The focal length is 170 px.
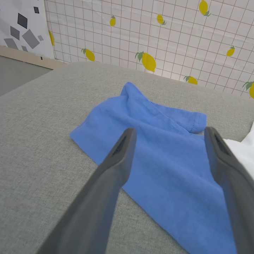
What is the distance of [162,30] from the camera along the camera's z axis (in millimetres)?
772

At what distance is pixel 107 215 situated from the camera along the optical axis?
0.070 metres

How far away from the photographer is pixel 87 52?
39.07 inches

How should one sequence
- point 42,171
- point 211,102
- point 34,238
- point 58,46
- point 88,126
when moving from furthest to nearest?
point 58,46, point 211,102, point 88,126, point 42,171, point 34,238

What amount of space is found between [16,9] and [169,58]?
85.6cm

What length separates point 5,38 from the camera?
44.77 inches

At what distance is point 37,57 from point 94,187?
127.3cm

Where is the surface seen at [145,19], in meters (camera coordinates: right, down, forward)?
(0.082, -0.502, 0.774)

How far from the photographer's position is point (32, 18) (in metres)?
0.985

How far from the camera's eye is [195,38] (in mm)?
734

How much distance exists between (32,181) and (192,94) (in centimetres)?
30.0

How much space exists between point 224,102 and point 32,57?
3.913ft

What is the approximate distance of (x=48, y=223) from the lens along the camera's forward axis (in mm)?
165

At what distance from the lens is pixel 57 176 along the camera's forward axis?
0.197m

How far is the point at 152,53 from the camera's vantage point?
0.857 m

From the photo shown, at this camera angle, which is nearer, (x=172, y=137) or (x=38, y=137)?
(x=172, y=137)

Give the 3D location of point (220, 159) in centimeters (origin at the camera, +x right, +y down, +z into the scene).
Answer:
(4.3, 1.5, 7.4)

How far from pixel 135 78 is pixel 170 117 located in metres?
0.176

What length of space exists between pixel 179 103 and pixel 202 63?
62.3 cm

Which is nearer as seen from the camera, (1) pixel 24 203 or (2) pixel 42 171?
(1) pixel 24 203

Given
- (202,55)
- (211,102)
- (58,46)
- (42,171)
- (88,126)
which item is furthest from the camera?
(58,46)

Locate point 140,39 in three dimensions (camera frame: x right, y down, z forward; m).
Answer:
(0.066, -0.435, 0.839)

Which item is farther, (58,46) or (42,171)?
(58,46)
